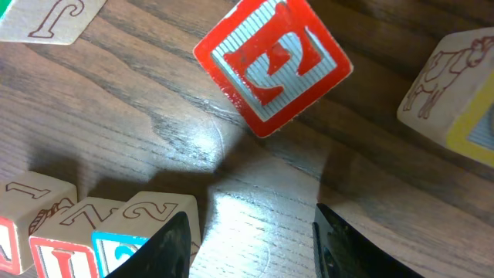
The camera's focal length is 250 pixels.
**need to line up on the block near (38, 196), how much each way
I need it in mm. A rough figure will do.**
left by 92mm and up by 1mm

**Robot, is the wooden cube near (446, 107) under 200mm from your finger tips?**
yes

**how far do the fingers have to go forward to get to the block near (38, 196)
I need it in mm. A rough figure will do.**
18mm

